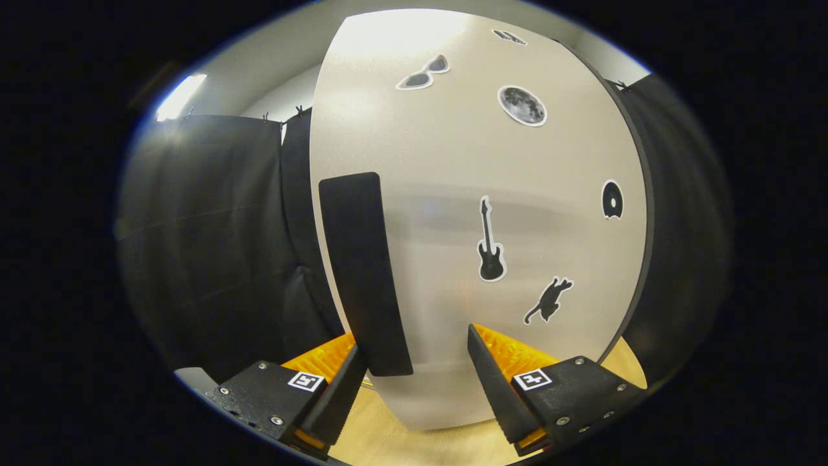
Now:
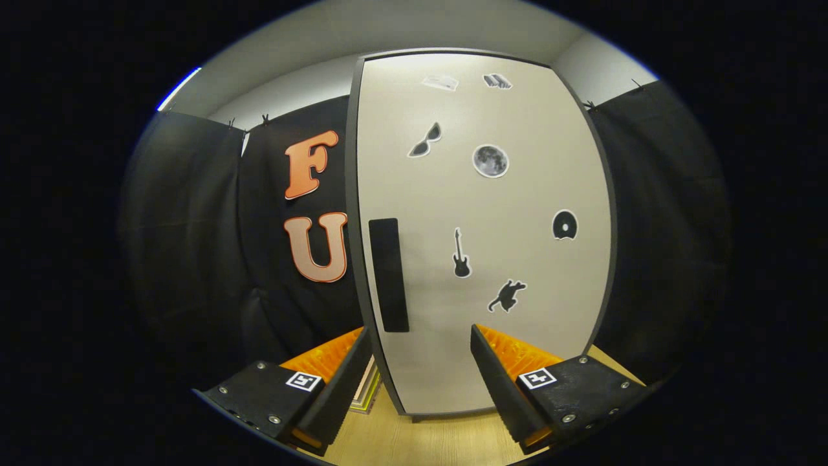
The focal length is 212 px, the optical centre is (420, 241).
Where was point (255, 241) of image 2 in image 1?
[300, 224]
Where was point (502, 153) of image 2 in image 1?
[536, 99]
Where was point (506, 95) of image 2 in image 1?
[523, 50]
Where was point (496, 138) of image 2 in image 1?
[525, 84]
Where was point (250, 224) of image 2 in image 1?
[294, 209]
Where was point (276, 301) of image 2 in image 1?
[321, 283]
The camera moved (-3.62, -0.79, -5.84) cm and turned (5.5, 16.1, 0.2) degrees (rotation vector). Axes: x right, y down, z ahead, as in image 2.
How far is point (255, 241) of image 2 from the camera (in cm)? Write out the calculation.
Same point in image 1: (300, 224)
Lens distortion: too large to triangulate
Estimated depth ≈ 78.6 cm
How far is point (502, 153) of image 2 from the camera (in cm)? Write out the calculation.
Same point in image 1: (536, 99)
Lens distortion: too large to triangulate
Estimated depth ≈ 21.6 cm
